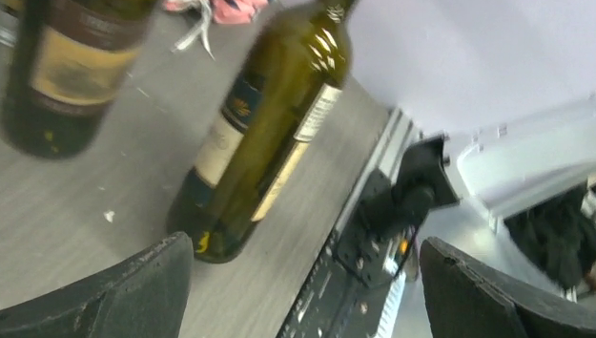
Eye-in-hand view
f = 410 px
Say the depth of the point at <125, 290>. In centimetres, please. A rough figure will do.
9
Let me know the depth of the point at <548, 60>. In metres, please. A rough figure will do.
0.65
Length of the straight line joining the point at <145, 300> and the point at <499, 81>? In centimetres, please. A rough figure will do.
72
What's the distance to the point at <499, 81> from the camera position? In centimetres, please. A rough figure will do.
69
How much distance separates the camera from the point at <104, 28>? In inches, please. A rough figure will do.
10
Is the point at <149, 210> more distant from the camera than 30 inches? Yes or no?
no
